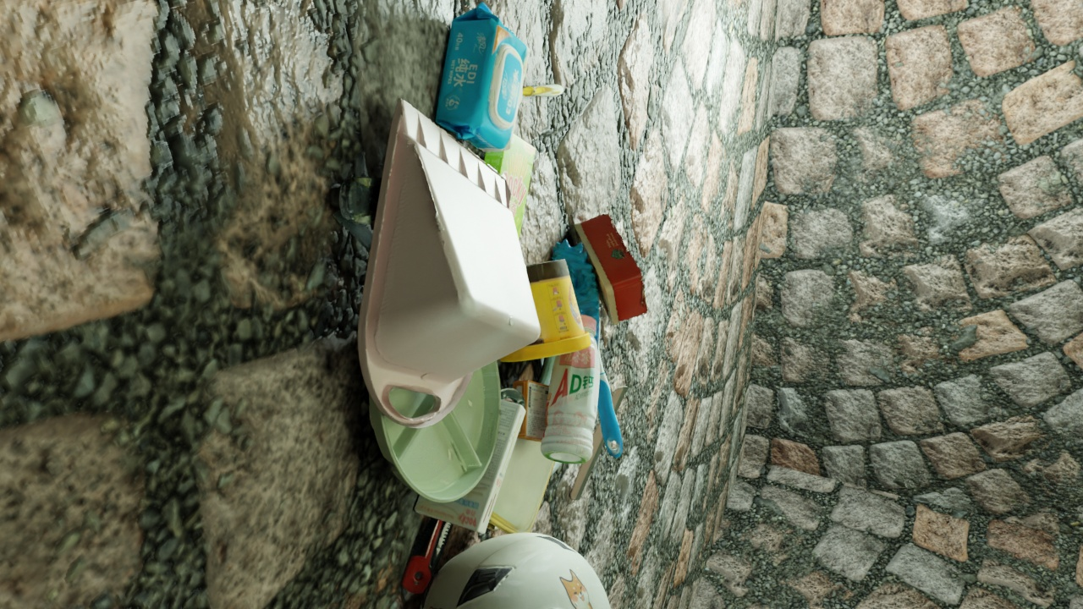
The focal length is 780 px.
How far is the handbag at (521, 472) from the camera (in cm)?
104.6
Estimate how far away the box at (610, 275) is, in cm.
117.6
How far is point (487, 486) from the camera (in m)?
0.913
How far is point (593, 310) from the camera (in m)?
1.108
